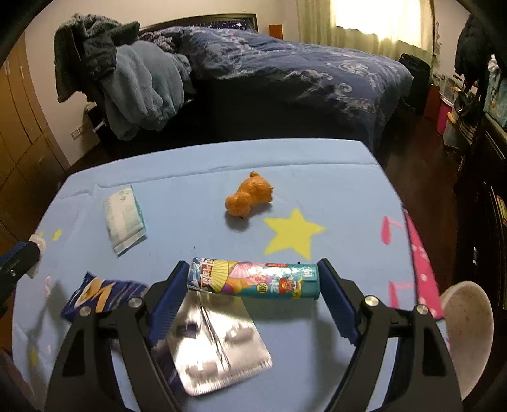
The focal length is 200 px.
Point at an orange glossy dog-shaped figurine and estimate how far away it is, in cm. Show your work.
Pixel: (254, 190)
Opposite edges: (233, 215), (266, 181)
Span in the image = √((266 - 233)² + (215 - 181)²) = 47 px
True span ≈ 4.1 cm
Distance from the camera = focal length × true span / span in the image = 200 × 4.1 / 47 = 17.4 cm
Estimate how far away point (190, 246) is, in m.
0.155
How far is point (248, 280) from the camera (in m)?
0.105
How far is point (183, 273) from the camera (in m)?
0.101
